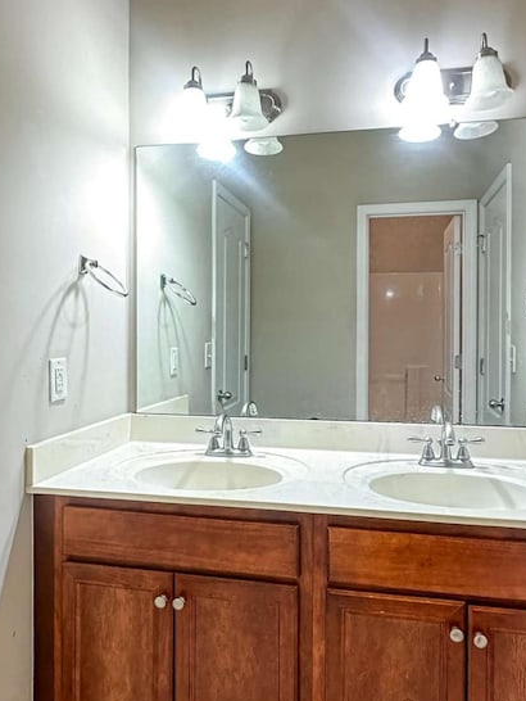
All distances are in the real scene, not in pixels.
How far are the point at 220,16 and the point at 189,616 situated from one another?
6.07 ft

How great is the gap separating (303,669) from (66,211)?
1.35 meters

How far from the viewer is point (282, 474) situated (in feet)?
5.31

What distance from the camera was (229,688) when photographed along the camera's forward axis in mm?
1353

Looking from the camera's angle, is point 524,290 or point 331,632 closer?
point 331,632

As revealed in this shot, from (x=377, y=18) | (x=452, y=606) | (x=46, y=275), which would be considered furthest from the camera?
(x=377, y=18)

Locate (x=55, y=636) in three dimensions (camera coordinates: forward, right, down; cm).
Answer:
(147, -53, 74)

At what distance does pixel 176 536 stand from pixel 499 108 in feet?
5.07

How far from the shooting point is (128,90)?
6.76 ft

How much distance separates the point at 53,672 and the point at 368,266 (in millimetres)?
1466

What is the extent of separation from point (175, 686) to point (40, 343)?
3.04 feet

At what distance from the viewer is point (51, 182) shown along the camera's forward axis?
160 centimetres

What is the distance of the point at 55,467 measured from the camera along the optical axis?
1.57m

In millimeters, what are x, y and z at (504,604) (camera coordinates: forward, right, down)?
(1217, 523, 549)

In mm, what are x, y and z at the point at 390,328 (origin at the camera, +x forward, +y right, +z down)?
(1862, 410, -69)

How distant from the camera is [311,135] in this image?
6.34 feet

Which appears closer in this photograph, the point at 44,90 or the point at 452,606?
the point at 452,606

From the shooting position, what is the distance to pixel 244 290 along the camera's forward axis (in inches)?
78.0

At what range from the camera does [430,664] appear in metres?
1.25

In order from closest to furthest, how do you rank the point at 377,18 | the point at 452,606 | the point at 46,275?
the point at 452,606 < the point at 46,275 < the point at 377,18

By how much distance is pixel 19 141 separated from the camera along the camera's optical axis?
1.47 meters

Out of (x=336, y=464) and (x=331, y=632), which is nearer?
(x=331, y=632)

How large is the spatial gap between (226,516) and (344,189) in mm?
1118
